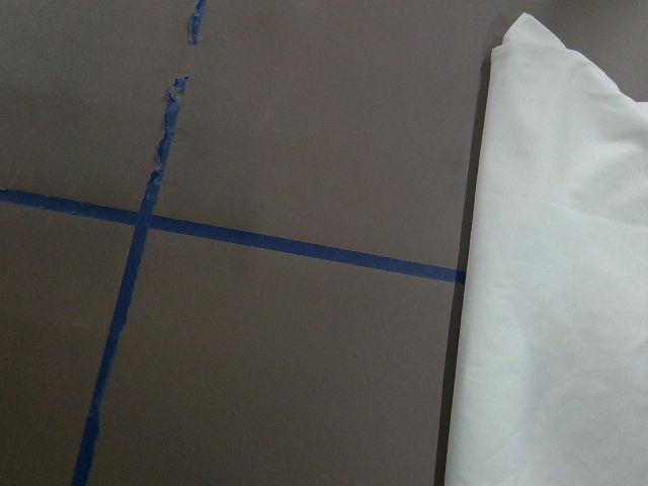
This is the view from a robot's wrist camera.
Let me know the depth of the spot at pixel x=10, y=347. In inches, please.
12 in
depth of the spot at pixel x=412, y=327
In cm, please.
34 cm
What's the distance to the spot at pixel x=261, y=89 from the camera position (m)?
0.37 m
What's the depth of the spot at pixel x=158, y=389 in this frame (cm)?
32 cm
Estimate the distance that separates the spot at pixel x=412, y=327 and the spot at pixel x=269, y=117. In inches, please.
8 in
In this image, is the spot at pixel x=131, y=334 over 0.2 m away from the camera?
yep
